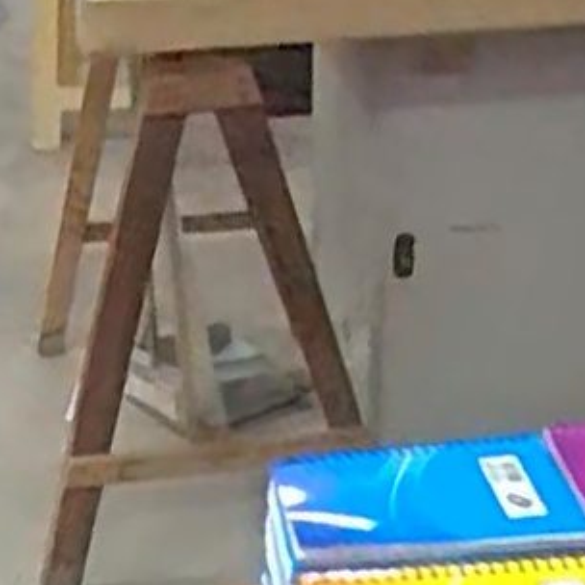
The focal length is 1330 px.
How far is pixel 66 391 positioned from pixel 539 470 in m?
1.65

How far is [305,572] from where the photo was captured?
55.8 cm

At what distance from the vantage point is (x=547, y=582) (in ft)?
1.82

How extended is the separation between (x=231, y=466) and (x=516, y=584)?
1.20 meters

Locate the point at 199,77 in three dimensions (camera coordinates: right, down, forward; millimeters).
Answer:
(-98, -223, 1409)

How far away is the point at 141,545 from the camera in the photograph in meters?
1.90

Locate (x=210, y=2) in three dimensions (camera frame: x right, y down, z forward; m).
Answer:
(-0.097, -0.339, 1.594)

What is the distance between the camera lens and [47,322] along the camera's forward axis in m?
2.29

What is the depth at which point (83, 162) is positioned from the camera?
2296 millimetres

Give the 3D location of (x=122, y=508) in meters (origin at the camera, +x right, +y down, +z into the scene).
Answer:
(-0.247, 0.314, 1.899)

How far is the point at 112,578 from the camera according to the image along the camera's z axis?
1936 mm

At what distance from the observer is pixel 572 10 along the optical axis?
1.49m

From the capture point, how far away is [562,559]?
0.57 metres

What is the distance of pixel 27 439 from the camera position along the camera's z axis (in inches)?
84.06

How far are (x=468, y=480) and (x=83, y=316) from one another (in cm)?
164.0
